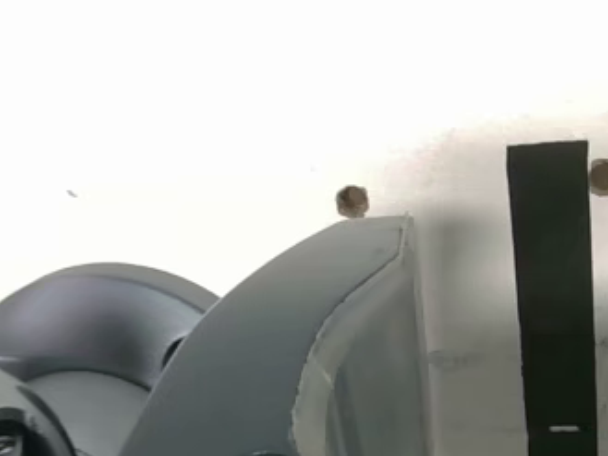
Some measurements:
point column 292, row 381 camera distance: 8.4 cm
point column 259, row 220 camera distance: 19.7 cm
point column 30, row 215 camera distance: 21.3 cm
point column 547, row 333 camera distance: 18.6 cm
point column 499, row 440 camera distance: 19.8 cm
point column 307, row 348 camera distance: 8.9 cm
